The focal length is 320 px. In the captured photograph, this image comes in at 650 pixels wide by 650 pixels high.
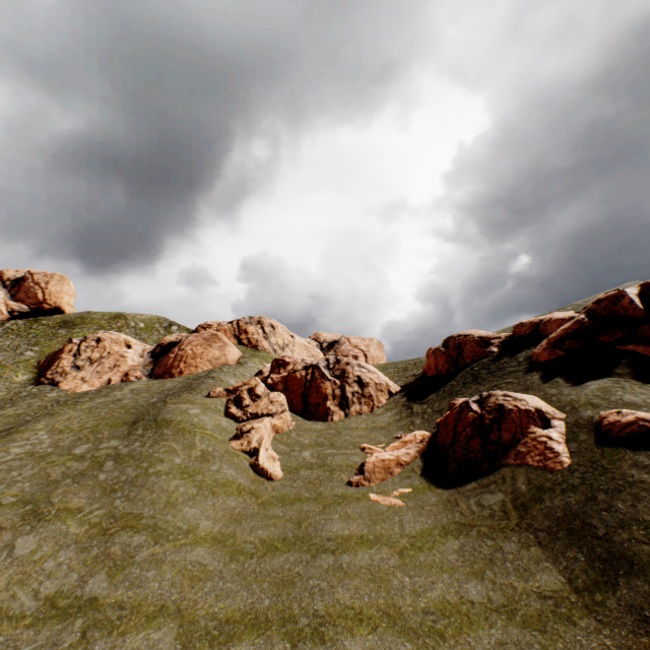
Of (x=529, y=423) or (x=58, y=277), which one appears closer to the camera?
(x=529, y=423)

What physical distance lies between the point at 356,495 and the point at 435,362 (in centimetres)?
1812

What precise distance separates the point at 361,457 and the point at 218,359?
2149 cm

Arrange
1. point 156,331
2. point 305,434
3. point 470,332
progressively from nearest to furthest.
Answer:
point 305,434
point 470,332
point 156,331

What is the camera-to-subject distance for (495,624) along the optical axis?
26.5 ft

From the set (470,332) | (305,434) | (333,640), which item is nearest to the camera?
(333,640)

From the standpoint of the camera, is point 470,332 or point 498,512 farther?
point 470,332

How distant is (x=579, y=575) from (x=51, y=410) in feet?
106

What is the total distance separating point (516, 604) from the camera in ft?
27.7

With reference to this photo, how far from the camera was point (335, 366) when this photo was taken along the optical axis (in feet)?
102

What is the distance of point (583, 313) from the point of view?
19.9 m

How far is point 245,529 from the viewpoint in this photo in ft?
43.9

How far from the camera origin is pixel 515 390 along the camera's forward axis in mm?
18547

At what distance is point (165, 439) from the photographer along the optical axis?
61.9 feet

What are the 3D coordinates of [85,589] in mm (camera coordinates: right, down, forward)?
(-7785, 8611, 10578)

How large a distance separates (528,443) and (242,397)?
58.8 feet

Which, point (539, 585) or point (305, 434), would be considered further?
point (305, 434)

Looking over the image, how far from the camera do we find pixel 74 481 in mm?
15570

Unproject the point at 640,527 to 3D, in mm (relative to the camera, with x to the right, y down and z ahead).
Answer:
(8566, 5504, 8828)

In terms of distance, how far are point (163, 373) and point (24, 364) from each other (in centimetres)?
1983

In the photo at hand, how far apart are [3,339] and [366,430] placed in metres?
55.9

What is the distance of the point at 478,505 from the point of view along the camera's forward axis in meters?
12.4

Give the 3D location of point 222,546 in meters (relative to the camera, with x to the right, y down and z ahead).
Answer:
(-3.87, 8.42, 12.34)
